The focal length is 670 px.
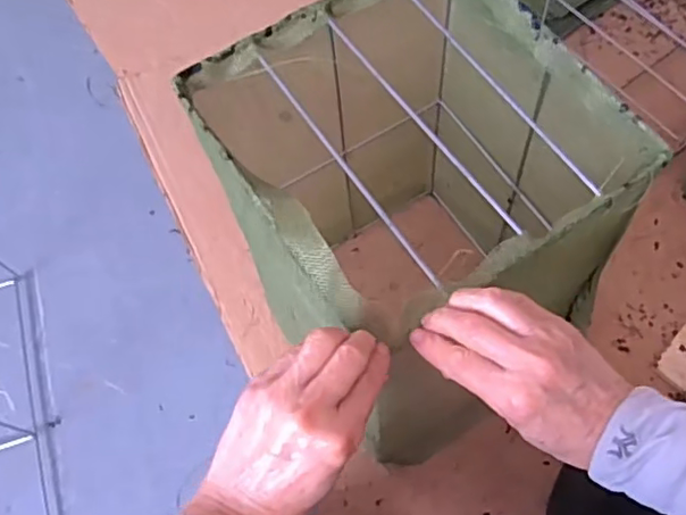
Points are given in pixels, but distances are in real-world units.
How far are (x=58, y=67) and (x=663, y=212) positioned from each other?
0.911 meters

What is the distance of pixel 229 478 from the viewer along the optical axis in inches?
14.55

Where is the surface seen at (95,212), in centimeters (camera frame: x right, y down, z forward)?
(-32.9, -6.1, 96.0)

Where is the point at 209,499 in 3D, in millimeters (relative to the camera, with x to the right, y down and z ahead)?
(-70, 132, 375)

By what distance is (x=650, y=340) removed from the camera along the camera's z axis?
0.820 metres

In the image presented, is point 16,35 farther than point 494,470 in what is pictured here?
Yes

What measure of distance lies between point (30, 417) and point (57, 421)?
3.0 cm

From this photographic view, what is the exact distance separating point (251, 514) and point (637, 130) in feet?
1.231

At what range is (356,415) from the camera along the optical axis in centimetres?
36.3

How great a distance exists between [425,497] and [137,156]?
608mm

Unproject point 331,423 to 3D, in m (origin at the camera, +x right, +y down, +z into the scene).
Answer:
(-0.005, 0.086, 0.349)

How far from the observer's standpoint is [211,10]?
107.2cm

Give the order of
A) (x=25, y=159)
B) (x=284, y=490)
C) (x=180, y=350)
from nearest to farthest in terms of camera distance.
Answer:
(x=284, y=490) → (x=180, y=350) → (x=25, y=159)

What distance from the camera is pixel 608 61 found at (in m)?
0.997

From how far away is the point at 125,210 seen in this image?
95.6cm

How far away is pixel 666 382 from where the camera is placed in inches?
31.29

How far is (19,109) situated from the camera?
1044mm

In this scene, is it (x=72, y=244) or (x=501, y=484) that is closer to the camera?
(x=501, y=484)

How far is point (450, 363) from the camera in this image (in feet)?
1.281

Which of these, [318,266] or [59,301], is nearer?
[318,266]

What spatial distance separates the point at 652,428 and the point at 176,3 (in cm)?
97.7

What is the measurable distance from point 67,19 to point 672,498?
1.091 m

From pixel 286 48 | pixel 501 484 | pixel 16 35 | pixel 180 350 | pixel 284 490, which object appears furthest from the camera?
pixel 16 35
